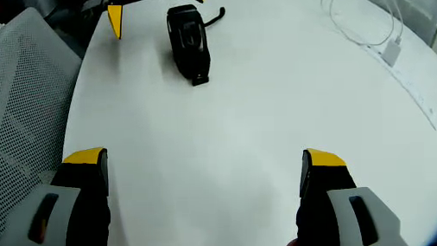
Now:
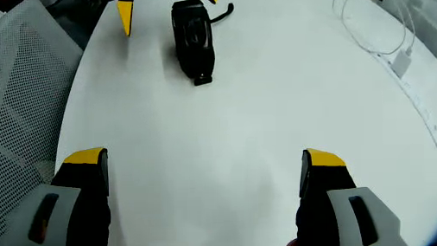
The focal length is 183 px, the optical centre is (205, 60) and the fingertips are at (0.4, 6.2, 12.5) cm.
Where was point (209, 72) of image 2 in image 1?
[205, 72]
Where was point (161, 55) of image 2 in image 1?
[158, 58]
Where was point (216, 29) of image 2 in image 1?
[210, 33]
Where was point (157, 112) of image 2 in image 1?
[157, 112]
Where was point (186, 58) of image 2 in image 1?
[183, 60]
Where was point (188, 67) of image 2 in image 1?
[185, 68]
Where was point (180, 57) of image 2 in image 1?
[176, 59]
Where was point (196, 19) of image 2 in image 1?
[191, 22]
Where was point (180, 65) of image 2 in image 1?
[178, 67]
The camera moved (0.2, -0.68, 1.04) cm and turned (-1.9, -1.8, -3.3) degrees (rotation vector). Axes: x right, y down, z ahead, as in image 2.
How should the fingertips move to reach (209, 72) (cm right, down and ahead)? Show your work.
Same point in image 1: (205, 72)
Lens distortion: small
With the camera's turn undone = (205, 72) rotated by (1.9, 1.8, 3.3) degrees = (210, 66)
Disparity in y = 66 − 72 = -6 px, too small to triangulate
Depth by eye ≈ 23.2 cm
Right of the camera = (x − centre x) × depth / focal length = (209 − 205) × 23.2 / 183 = 0.5 cm
Down from the camera = (y − centre y) × depth / focal length = (72 − 60) × 23.2 / 183 = 1.5 cm
Offset = (right, down, depth) − fingertips = (0.5, 1.5, 23.2) − (0.4, 6.2, 12.5) = (0.1, -4.7, 10.7) cm
Would closing now pinch that exact spot? no
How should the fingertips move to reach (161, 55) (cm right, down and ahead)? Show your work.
Same point in image 1: (158, 58)
Lens distortion: small
With the camera's turn undone = (158, 58) rotated by (1.9, 1.8, 3.3) degrees = (164, 49)
Disparity in y = 49 − 55 = -6 px, too small to triangulate
Depth by eye ≈ 27.8 cm
Right of the camera = (x − centre x) × depth / focal length = (161 − 205) × 27.8 / 183 = -6.7 cm
Down from the camera = (y − centre y) × depth / focal length = (55 − 60) × 27.8 / 183 = -0.8 cm
Offset = (right, down, depth) − fingertips = (-6.7, -0.8, 27.8) − (0.4, 6.2, 12.5) = (-7.1, -7.0, 15.3) cm
Would closing now pinch that exact spot? no
